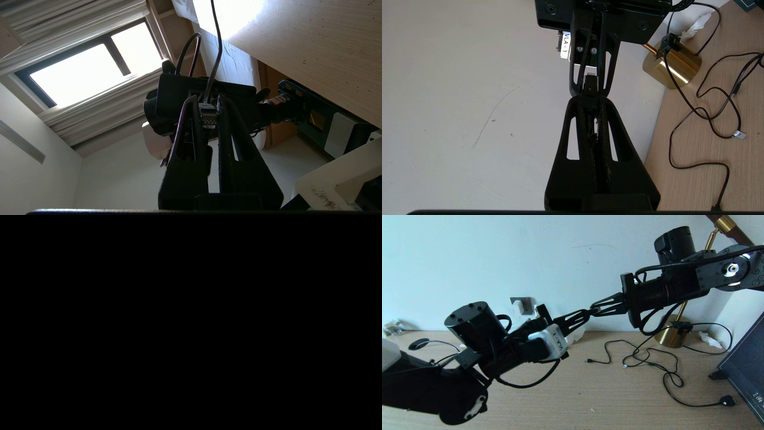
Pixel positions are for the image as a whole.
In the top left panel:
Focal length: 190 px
Estimate the true distance between point [228, 90] and point [114, 53].
Answer: I get 2.29 metres.
Which is closer to where the photo was taken from, point [317, 81] or point [24, 175]?
Answer: Point [317, 81].
Check which of point [153, 51] and point [228, 90] is farther from the camera.
Answer: Point [153, 51] is the more distant one.
Quick one: depth of point [116, 148]?
Answer: It's 2.49 metres away.
Looking at this photo, what's the depth of point [125, 115]?
Answer: That's 2.42 metres.
